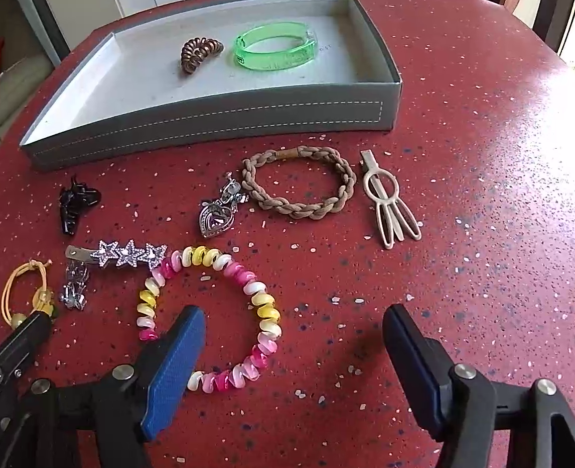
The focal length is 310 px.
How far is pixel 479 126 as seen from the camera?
0.179m

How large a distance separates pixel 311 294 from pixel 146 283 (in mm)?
80

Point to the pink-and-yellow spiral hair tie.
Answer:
(211, 320)

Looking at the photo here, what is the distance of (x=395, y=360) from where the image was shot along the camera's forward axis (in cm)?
9.9

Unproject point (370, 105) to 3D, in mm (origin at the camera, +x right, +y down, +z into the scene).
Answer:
(48, -74, 163)

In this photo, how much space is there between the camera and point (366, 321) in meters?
0.127

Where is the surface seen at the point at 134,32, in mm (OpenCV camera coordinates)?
(-189, -246, 286)

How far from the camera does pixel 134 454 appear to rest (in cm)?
4.7

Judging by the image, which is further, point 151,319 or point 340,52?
point 340,52

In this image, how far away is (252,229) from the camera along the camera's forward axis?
15.6 cm

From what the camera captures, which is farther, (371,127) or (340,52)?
(340,52)

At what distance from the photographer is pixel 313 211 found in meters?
0.152

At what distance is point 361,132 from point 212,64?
0.154 metres

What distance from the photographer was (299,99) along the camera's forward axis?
0.530 ft

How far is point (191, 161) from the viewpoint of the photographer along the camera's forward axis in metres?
0.186

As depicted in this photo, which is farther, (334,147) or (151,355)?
(334,147)

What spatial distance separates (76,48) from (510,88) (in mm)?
641

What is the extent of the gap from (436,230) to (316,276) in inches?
2.60
